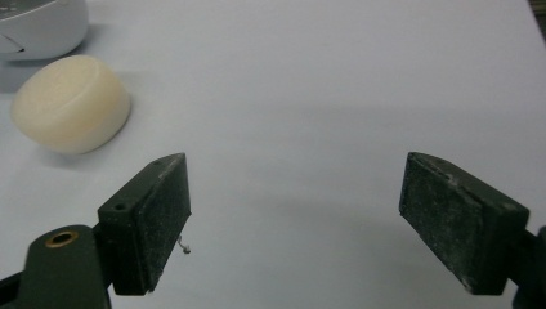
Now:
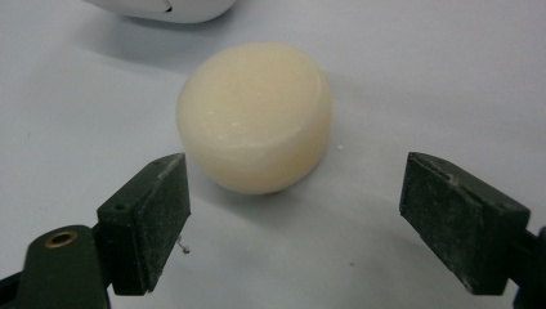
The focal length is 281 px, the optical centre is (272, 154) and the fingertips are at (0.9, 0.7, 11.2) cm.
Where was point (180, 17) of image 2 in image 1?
[38, 54]
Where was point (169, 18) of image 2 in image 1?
[28, 56]
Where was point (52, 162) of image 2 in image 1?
out of view
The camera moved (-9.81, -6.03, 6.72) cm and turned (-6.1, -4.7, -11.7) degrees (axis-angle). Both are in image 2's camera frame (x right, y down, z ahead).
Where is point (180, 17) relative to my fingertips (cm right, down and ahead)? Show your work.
Same point in image 1: (38, 54)
Lens distortion: small
With the camera's turn undone = (38, 54) rotated by (6.1, 4.7, 11.7) degrees = (91, -17)
Parallax in x = 91 - 180 = -89 px
Pixels from centre = 91 - 272 = -181 px
Depth = (focal length * move right - pixels from centre * move ahead) / parallax = (281 * (-9.81) - (-181) * 6.72) / (-89) = (-2756.61 - (-1216.32)) / (-89) = -1540.29 / (-89) = 17.3 cm
Right of the camera = (x - centre x) * depth / focal length = (180 - 272) * 17.3 / 281 = -5.7 cm
Down from the camera = (y - centre y) * depth / focal length = (17 - 154) * 17.3 / 281 = -8.4 cm
Offset = (right, down, depth) - fingertips = (-5.7, -8.4, 17.3) - (0.9, 0.7, 11.2) = (-6.6, -9.1, 6.1) cm
Between the fingers? no
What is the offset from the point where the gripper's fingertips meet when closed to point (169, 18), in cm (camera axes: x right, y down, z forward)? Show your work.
Same point in image 1: (28, 56)
Lens distortion: small
With the camera's turn undone = (28, 56) rotated by (6.1, 4.7, 11.7) degrees = (82, -17)
Parallax in x = 82 - 169 = -87 px
Pixels from centre = 82 - 272 = -190 px
Depth = (focal length * move right - pixels from centre * move ahead) / parallax = (281 * (-9.81) - (-190) * 6.72) / (-87) = (-2756.61 - (-1276.8)) / (-87) = -1479.81 / (-87) = 17.0 cm
Right of the camera = (x - centre x) * depth / focal length = (169 - 272) * 17.0 / 281 = -6.2 cm
Down from the camera = (y - centre y) * depth / focal length = (18 - 154) * 17.0 / 281 = -8.2 cm
Offset = (right, down, depth) - fingertips = (-6.2, -8.2, 17.0) - (0.9, 0.7, 11.2) = (-7.1, -8.9, 5.8) cm
Between the fingers? no
